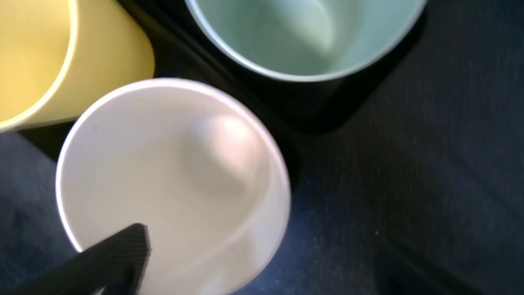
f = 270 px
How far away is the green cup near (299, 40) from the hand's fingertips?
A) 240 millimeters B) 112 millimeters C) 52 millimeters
B) 112 millimeters
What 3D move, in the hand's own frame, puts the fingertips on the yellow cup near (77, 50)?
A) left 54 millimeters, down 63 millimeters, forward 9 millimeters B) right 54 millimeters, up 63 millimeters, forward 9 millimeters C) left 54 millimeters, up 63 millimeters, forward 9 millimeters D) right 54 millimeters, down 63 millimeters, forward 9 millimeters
C) left 54 millimeters, up 63 millimeters, forward 9 millimeters
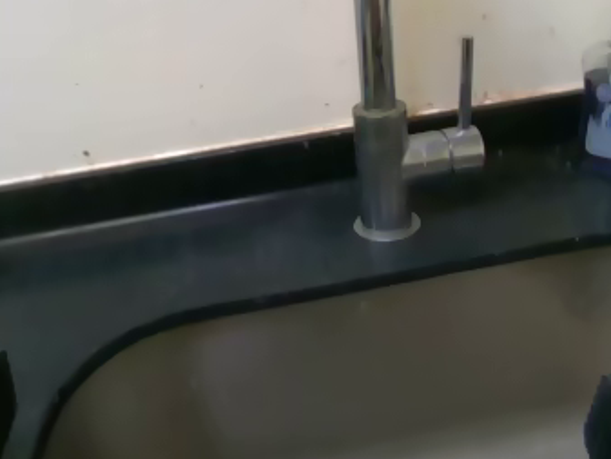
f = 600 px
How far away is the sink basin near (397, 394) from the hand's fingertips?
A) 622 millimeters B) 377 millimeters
B) 377 millimeters
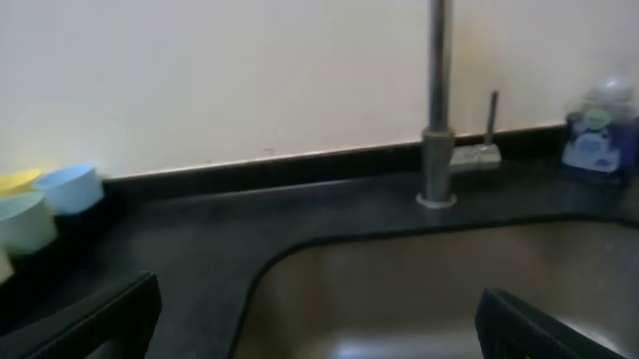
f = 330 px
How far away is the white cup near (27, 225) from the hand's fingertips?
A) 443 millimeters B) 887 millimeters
A) 443 millimeters
